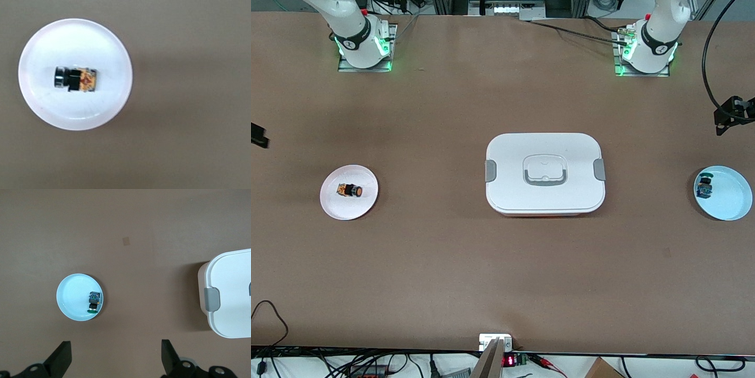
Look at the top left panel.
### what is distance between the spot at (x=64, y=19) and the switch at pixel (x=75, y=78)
10 cm

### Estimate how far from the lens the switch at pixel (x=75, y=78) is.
52 cm

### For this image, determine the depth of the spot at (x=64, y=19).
53 cm

